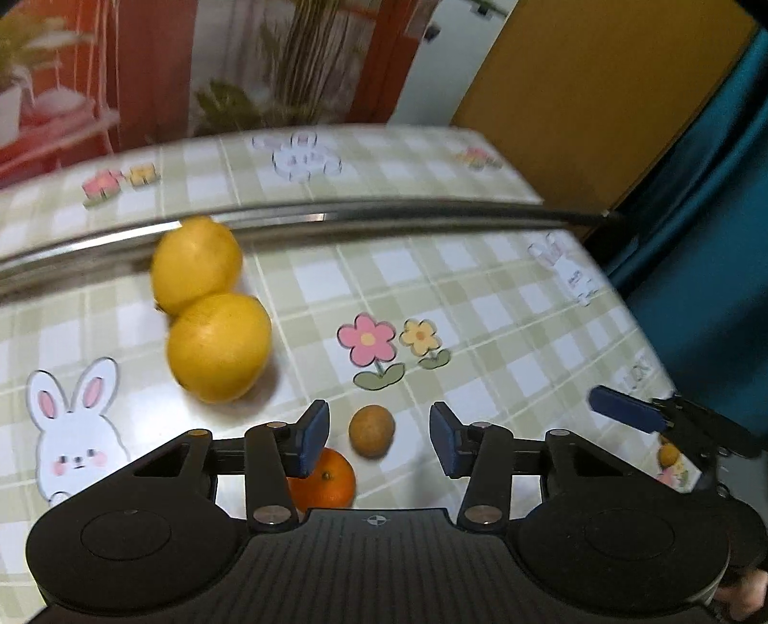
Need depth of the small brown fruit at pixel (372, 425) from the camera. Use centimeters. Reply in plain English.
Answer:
Relative to the camera, the small brown fruit at pixel (372, 425) sits at a depth of 16.8 cm.
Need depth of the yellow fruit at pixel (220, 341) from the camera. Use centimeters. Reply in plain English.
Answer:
Relative to the camera, the yellow fruit at pixel (220, 341) sits at a depth of 14.6 cm.
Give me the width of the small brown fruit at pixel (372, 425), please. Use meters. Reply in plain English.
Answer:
The estimated width of the small brown fruit at pixel (372, 425) is 0.022 m.
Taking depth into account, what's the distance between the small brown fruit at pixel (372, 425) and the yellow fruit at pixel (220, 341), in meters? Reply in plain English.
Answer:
The actual distance between the small brown fruit at pixel (372, 425) and the yellow fruit at pixel (220, 341) is close to 0.081 m.
